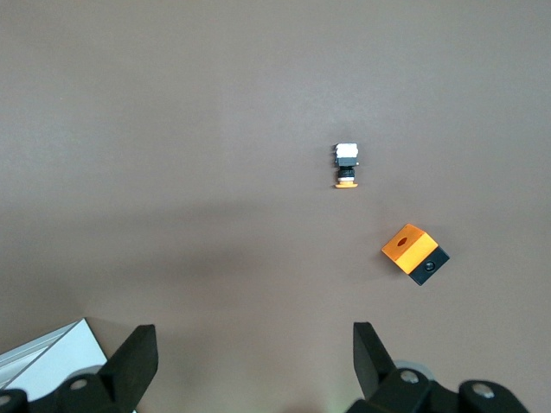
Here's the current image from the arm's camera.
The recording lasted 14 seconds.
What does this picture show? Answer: Two black gripper fingers face a plain greyish surface with an orange and black block, a small white, black and yellow object, and part of a white object at the lower left.
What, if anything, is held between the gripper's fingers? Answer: Nothing
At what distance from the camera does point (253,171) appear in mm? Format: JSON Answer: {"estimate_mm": 603}
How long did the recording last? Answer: 14 seconds
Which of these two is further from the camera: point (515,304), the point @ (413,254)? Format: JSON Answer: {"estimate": "point (515,304)"}
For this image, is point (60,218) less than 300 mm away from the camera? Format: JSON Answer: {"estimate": false}
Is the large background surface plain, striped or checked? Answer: Plain
